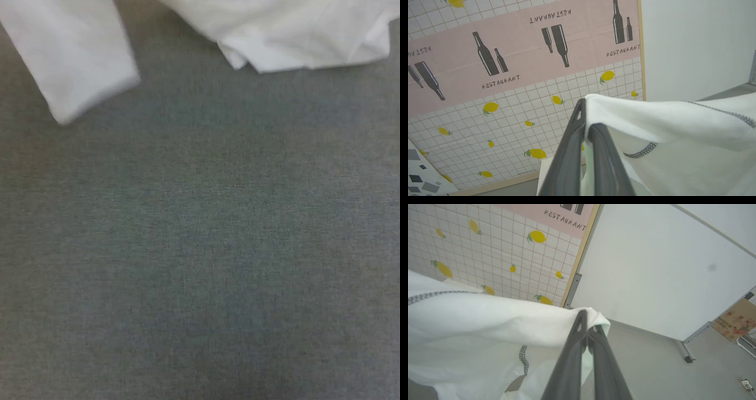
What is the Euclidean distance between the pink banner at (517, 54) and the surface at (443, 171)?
approx. 82.9 centimetres

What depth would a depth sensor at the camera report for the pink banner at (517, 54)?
approx. 57.7 centimetres

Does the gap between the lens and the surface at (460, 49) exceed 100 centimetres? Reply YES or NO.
NO

